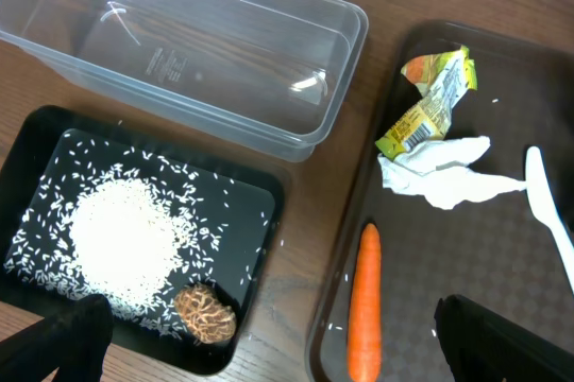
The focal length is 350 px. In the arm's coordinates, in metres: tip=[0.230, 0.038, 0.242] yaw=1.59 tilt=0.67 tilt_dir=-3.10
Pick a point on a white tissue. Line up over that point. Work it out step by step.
White tissue: pixel (428, 173)
Spot straight below the gripper: (278, 279)
Gap right in the picture ≈ 0.141 m
Gap up in the picture ≈ 0.100 m
Picture right, in the arm's axes = (cos(yaw), sin(yaw)) = (cos(1.59), sin(1.59)) = (-0.019, 1.000)
Picture up, in the arm's axes = (-sin(yaw), cos(yaw)) = (-1.000, -0.019)
Move = gap right × picture right + gap up × picture up = 0.141 × (-0.019, 1.000) + 0.100 × (-1.000, -0.019) = (-0.103, 0.139) m
Target = tip + move = (0.230, 0.038) + (-0.103, 0.139) = (0.127, 0.177) m
Distance to move = √((-0.103)² + 0.139²) = 0.173 m
Lined up to begin with (within 0.02 m)? 0.173 ≥ 0.02, so no
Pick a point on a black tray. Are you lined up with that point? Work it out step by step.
Black tray: pixel (473, 250)
Spot straight below the gripper: (278, 279)
Gap right in the picture ≈ 0.191 m
Gap up in the picture ≈ 0.029 m
Picture right, in the arm's axes = (cos(yaw), sin(yaw)) = (cos(1.59), sin(1.59)) = (-0.019, 1.000)
Picture up, in the arm's axes = (-sin(yaw), cos(yaw)) = (-1.000, -0.019)
Move = gap right × picture right + gap up × picture up = 0.191 × (-0.019, 1.000) + 0.029 × (-1.000, -0.019) = (-0.033, 0.190) m
Target = tip + move = (0.230, 0.038) + (-0.033, 0.190) = (0.197, 0.228) m
Distance to move = √((-0.033)² + 0.190²) = 0.193 m
Lined up (within 0.02 m)? 0.193 ≥ 0.02, so no
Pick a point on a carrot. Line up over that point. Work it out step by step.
Carrot: pixel (365, 302)
Spot straight below the gripper: (278, 279)
Gap right in the picture ≈ 0.079 m
Gap up in the picture ≈ -0.020 m
Picture right, in the arm's axes = (cos(yaw), sin(yaw)) = (cos(1.59), sin(1.59)) = (-0.019, 1.000)
Picture up, in the arm's axes = (-sin(yaw), cos(yaw)) = (-1.000, -0.019)
Move = gap right × picture right + gap up × picture up = 0.079 × (-0.019, 1.000) + (-0.020) × (-1.000, -0.019) = (0.018, 0.079) m
Target = tip + move = (0.230, 0.038) + (0.018, 0.079) = (0.248, 0.117) m
Distance to move = √(0.018² + 0.079²) = 0.081 m
Lined up to begin with (within 0.02 m)? 0.081 ≥ 0.02, so no
